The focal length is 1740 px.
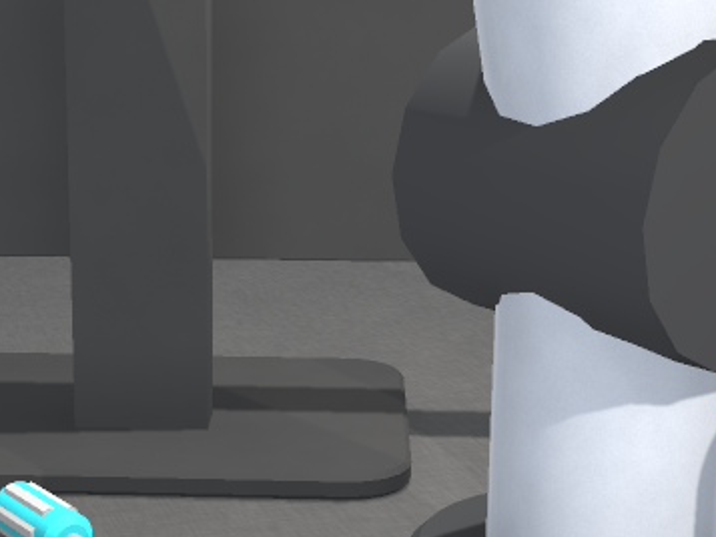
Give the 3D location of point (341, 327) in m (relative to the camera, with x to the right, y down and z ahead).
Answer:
(-0.008, 0.031, 0.918)

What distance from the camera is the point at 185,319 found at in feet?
2.30

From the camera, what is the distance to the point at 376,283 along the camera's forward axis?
3.345 feet

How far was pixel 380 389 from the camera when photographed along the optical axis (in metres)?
0.77

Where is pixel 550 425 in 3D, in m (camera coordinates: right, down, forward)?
(0.054, 0.044, 0.491)

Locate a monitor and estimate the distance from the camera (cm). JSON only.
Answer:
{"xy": [45, 99], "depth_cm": 70.8}

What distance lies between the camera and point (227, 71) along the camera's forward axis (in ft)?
2.31

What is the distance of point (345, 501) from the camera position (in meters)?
0.66

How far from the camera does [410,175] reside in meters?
0.51

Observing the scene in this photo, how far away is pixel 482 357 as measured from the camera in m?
0.86

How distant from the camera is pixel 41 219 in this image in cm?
71.9

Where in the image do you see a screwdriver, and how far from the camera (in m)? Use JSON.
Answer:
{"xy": [53, 529], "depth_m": 0.582}
